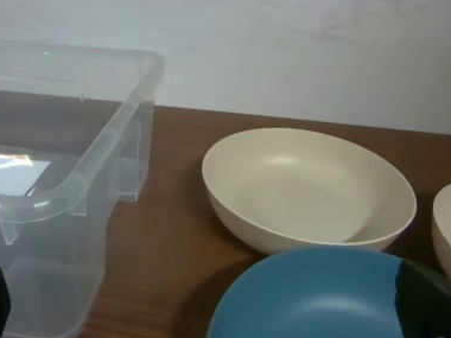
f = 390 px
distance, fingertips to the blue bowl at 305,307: 22.1cm.
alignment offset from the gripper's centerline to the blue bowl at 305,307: 8.2cm to the right; 15.5cm down.
